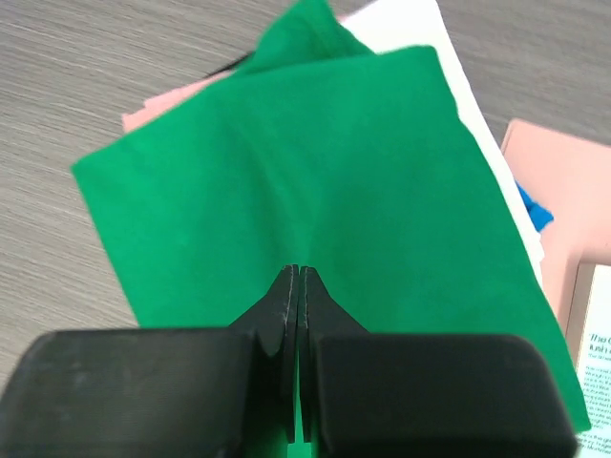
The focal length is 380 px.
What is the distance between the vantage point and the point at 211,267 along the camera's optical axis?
0.612 ft

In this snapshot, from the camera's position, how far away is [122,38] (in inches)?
11.92

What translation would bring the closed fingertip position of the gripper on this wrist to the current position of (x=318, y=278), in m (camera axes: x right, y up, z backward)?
(0.007, 0.001, 0.022)

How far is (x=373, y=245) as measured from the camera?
182 mm

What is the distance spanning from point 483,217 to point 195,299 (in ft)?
0.490

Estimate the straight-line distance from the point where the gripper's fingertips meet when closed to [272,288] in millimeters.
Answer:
36

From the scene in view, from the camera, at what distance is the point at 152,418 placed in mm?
34

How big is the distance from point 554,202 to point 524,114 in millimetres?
70

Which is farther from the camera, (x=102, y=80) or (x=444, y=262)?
(x=102, y=80)

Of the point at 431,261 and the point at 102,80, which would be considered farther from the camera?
the point at 102,80

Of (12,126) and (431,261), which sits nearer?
(431,261)

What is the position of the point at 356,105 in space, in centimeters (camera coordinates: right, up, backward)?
(2.3, 5.7, -17.3)

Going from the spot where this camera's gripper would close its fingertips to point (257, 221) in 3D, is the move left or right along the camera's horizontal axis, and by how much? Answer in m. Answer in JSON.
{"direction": "left", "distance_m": 0.021}

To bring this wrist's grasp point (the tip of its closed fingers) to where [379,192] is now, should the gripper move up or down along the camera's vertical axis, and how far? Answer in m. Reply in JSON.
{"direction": "up", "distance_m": 0.035}

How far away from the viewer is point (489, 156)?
8.08 inches

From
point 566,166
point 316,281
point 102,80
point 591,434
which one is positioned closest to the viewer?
point 591,434

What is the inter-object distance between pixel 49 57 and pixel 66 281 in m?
0.187

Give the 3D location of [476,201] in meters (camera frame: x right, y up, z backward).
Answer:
(0.083, 0.013, -0.181)

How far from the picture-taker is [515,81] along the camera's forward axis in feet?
0.915

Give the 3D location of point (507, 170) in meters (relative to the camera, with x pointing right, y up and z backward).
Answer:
(0.111, 0.032, -0.206)

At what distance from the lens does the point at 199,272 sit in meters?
0.188

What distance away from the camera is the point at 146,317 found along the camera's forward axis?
0.646 feet

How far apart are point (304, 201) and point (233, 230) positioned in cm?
3.8

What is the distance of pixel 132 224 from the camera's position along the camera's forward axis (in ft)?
0.628

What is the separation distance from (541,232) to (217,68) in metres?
0.279

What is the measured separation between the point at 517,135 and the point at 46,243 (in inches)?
15.20

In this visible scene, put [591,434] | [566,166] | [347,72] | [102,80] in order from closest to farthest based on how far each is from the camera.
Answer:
[591,434] < [347,72] < [566,166] < [102,80]
